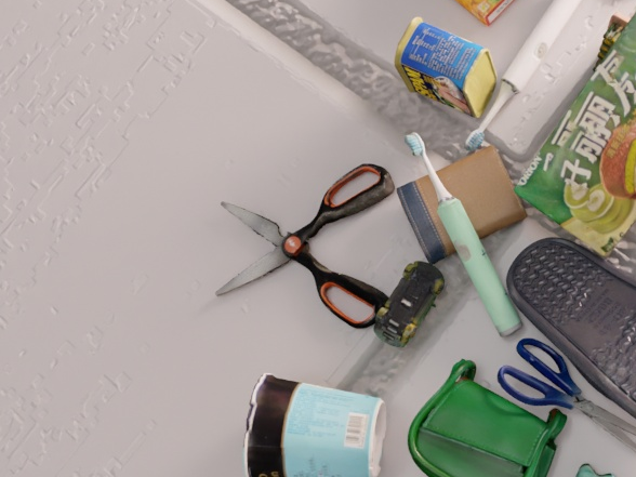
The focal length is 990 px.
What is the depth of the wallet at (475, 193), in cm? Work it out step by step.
Edges: (411, 227), (511, 179)
Physical size across the line of sight ≈ 11.5 cm
Size in pixels = √((511 − 411)² + (227 − 179)²) = 111 px
Depth = focal length × physical size ÷ size in pixels = 990 × 11.5 ÷ 111 = 102.6 cm
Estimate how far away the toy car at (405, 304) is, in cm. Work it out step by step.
Edges: (432, 264), (385, 342)
Physical size across the line of sight ≈ 9.2 cm
Size in pixels = √((432 − 385)² + (342 − 264)²) = 91 px
Depth = focal length × physical size ÷ size in pixels = 990 × 9.2 ÷ 91 = 100.1 cm
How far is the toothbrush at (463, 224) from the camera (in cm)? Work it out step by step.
Edges: (412, 133), (512, 333)
Physical size across the line of sight ≈ 22.3 cm
Size in pixels = √((512 − 412)² + (333 − 133)²) = 224 px
Depth = focal length × physical size ÷ size in pixels = 990 × 22.3 ÷ 224 = 98.6 cm
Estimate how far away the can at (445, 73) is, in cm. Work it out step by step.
Edges: (397, 45), (495, 89)
Physical size across the line of sight ≈ 11.1 cm
Size in pixels = √((495 − 397)² + (89 − 45)²) = 107 px
Depth = focal length × physical size ÷ size in pixels = 990 × 11.1 ÷ 107 = 102.7 cm
